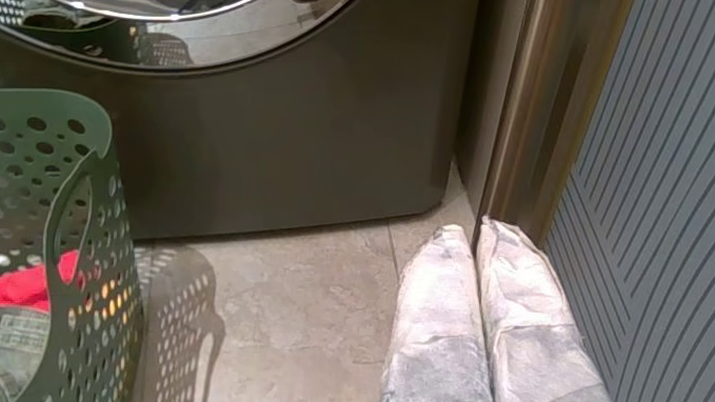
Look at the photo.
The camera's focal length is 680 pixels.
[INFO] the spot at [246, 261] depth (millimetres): 954
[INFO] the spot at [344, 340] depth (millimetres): 867
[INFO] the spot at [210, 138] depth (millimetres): 839
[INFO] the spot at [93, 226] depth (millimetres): 626
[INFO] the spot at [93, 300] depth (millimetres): 631
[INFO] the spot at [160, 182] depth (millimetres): 884
